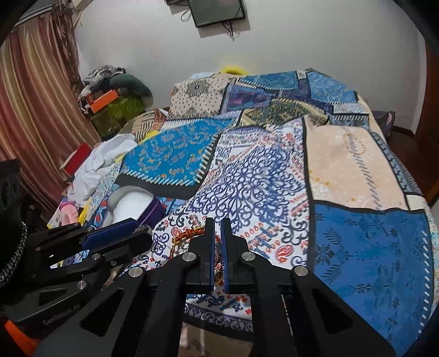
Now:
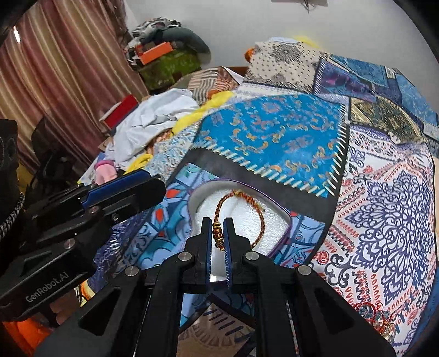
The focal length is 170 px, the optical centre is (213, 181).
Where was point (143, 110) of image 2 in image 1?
[95, 156]
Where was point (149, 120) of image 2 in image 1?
[100, 164]
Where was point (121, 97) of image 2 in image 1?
[77, 144]
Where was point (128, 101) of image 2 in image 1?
[83, 149]
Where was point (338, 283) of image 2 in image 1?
[176, 224]
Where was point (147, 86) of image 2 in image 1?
[99, 134]
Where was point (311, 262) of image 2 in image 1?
[164, 218]
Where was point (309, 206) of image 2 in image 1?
[179, 193]
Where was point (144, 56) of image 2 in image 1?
[94, 104]
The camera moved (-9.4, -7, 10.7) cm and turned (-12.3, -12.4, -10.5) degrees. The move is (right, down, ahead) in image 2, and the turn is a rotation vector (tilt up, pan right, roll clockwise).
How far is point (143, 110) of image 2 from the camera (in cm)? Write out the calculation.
Match in image 1: (95, 156)
Lens distortion: too large to triangulate
Depth by eye ≈ 70.2 cm
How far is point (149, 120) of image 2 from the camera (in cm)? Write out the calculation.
Match in image 1: (100, 164)
Lens distortion: too large to triangulate
Depth by eye ≈ 63.5 cm
